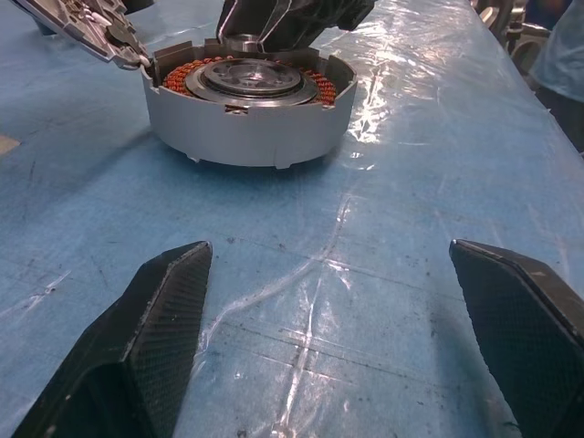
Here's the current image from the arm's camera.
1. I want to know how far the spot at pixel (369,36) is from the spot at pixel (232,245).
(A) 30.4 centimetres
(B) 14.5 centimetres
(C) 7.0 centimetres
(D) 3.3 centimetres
A
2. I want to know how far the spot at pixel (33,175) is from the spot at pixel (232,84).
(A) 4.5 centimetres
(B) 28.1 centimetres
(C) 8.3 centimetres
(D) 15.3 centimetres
C
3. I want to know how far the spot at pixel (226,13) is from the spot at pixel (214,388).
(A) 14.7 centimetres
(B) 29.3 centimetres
A
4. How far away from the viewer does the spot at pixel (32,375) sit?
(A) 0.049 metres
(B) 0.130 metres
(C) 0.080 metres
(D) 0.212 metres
C
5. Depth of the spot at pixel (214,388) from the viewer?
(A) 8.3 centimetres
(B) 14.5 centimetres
A
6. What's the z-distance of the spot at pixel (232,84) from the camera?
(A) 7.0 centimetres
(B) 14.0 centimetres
B
